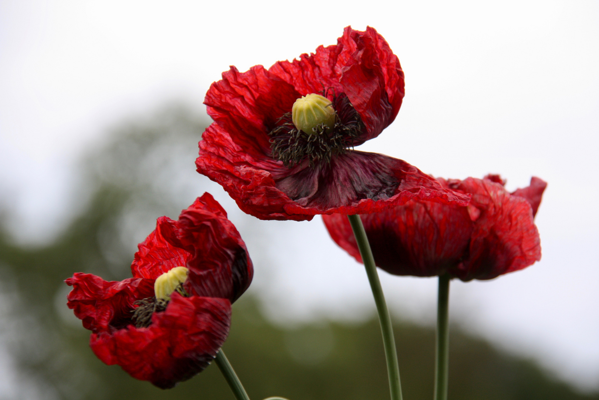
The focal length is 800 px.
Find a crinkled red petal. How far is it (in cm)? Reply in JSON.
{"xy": [315, 181], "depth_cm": 29.2}
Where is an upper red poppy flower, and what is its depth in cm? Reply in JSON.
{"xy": [315, 137], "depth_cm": 29.3}
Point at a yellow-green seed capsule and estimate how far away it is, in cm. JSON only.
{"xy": [312, 113], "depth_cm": 28.8}
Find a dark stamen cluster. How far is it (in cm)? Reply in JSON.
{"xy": [318, 141], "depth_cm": 29.5}
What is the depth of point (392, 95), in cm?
28.2
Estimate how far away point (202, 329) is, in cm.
23.6
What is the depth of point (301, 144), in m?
0.298
